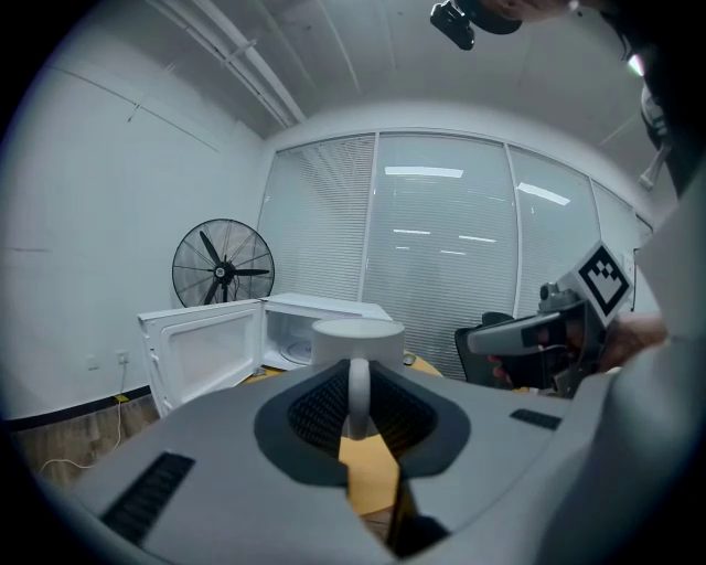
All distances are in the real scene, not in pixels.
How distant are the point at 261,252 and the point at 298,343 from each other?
841 mm

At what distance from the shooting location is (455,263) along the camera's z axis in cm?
100.6

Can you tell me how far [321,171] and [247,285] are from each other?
1155mm

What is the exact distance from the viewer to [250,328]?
1.492 feet

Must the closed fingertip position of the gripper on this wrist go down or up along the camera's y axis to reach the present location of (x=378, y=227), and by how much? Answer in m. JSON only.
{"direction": "up", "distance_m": 0.435}

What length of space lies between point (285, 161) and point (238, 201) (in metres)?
0.609

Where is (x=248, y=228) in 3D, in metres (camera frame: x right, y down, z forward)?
(-0.797, -0.394, 1.085)

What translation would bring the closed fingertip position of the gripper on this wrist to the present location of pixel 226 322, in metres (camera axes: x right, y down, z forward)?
(-0.339, 0.052, 0.249)

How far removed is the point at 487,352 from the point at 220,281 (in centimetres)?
141.3

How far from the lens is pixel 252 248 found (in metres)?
1.140

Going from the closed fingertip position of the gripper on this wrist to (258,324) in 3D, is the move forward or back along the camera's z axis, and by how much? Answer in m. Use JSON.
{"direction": "forward", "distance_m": 0.380}

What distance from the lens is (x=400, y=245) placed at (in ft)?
3.605

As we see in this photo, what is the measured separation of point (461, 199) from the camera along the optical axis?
3.255 feet

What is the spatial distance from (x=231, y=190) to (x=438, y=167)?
1.819 meters

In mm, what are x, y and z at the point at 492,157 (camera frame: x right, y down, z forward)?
(1085, -993, 912)

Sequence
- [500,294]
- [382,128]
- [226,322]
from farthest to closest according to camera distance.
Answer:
[382,128], [500,294], [226,322]

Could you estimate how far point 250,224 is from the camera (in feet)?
4.674

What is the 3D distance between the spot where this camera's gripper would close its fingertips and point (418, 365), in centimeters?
74.9

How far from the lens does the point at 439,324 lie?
102.2 cm

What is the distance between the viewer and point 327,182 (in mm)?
1258

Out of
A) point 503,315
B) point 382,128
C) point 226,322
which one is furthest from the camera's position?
point 382,128

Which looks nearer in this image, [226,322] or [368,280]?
[226,322]

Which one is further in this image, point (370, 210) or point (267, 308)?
point (370, 210)

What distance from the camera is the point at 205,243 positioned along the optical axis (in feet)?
3.042

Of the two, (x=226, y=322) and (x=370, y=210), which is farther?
(x=370, y=210)

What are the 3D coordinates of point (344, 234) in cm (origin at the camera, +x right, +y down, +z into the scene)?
(-8.3, -35.2, 120.6)

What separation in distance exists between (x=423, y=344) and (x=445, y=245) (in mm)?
686
